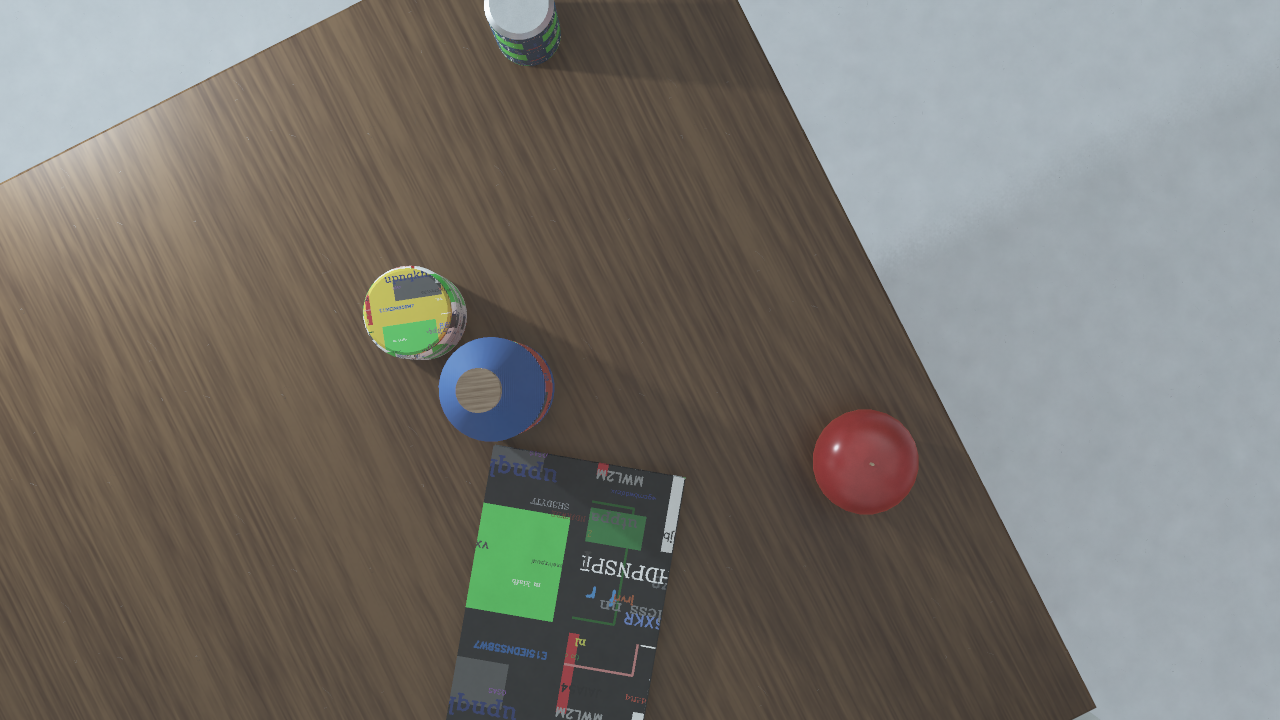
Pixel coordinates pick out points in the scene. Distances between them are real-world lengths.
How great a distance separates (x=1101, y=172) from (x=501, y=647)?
3.826 ft

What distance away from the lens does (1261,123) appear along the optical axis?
240.9 centimetres

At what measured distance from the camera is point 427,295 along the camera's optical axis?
148.7 cm

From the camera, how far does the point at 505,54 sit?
5.200ft

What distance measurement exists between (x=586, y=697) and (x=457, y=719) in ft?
0.347

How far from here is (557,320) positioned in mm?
1605

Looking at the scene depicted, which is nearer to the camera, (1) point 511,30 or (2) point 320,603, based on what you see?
(1) point 511,30

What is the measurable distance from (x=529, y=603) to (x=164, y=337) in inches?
14.59

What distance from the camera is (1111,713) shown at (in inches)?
94.60

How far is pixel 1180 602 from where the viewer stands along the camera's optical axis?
7.887 ft

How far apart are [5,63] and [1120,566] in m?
1.506

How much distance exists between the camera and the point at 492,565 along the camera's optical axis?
1.583 meters

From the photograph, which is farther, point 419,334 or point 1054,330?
point 1054,330

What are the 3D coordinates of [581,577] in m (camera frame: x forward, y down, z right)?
(1.583, 0.176, -0.047)

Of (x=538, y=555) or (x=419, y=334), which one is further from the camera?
(x=538, y=555)

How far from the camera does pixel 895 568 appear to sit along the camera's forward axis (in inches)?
63.10

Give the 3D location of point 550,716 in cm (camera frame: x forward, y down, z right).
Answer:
(158.2, 28.8, -7.2)
